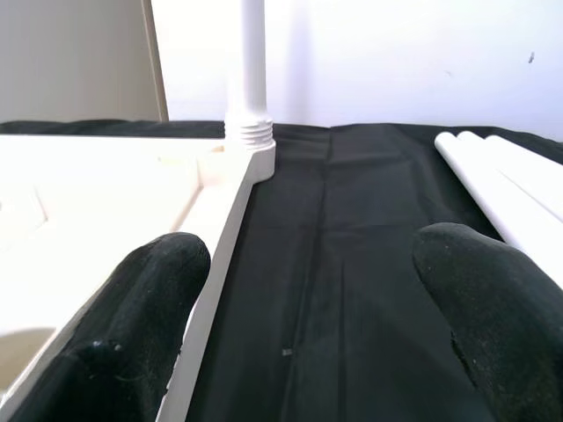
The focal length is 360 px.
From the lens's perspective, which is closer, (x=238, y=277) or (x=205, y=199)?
(x=238, y=277)

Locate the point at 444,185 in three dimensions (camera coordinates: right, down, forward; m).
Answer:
(0.162, -0.019, 0.360)

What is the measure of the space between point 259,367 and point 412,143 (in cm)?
38.2

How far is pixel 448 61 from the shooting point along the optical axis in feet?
1.637

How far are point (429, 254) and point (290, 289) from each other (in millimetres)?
142

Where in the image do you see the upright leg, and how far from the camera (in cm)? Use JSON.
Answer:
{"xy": [253, 61], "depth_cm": 36.1}

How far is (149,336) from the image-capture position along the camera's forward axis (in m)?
0.066

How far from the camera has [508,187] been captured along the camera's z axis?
28.4 centimetres

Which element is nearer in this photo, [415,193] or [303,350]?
[303,350]

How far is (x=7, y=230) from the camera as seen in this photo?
0.872ft

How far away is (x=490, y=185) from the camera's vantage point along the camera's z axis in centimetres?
29.7

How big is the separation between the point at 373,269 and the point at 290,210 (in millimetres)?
104

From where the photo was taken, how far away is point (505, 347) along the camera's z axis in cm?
6.4

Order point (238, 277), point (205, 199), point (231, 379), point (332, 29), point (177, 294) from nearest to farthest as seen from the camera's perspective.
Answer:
point (177, 294)
point (231, 379)
point (238, 277)
point (205, 199)
point (332, 29)

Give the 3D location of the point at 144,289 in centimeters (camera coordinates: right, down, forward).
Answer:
(-2.7, 1.6, 6.9)

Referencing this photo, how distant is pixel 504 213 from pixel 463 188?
107mm

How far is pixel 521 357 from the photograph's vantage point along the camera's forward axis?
61 millimetres

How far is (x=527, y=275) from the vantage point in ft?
0.219
